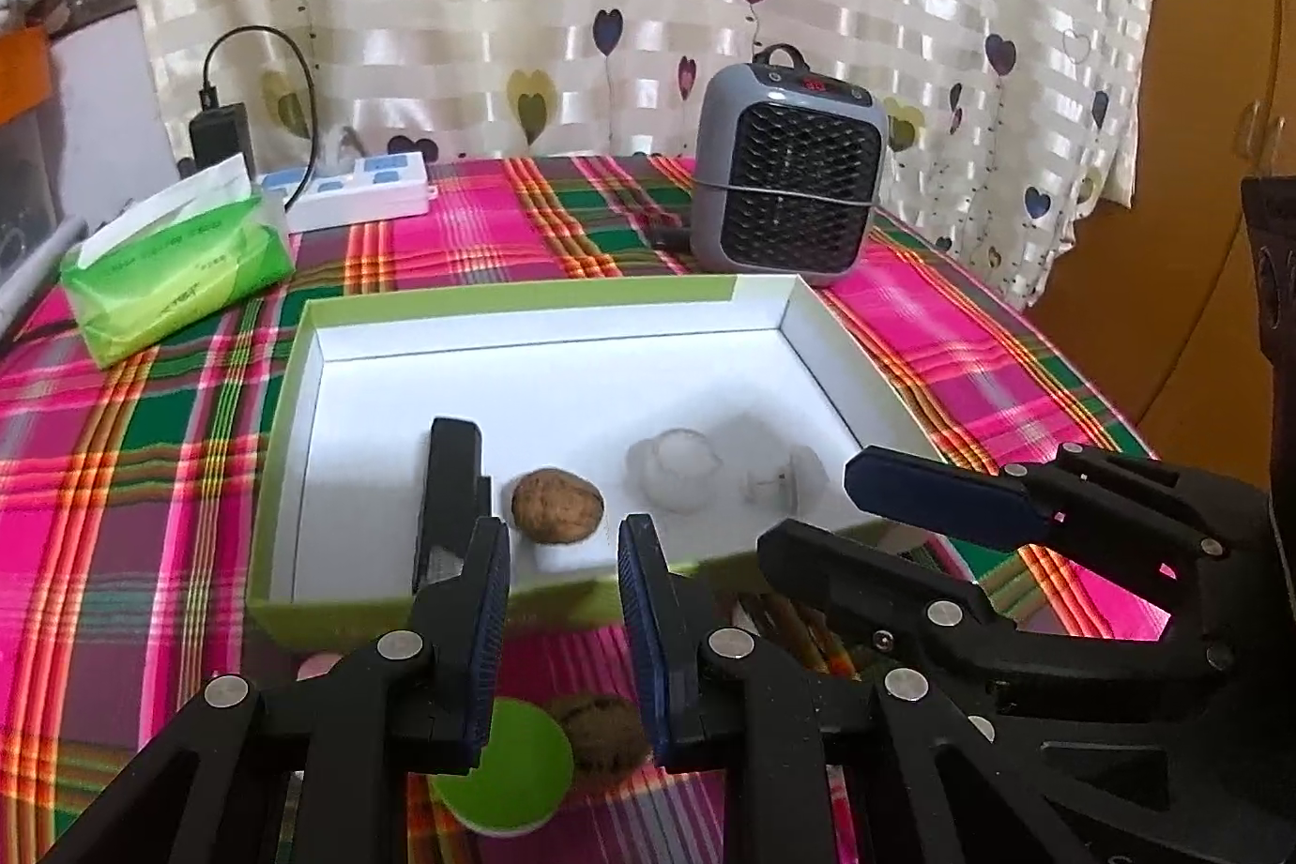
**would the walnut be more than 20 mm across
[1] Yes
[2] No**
1

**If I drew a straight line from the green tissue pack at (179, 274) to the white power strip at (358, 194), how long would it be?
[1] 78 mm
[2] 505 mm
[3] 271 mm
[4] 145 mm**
4

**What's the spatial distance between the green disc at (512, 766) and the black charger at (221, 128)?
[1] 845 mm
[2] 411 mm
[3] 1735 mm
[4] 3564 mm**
2

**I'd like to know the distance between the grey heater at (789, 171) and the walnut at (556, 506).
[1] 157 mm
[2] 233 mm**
2

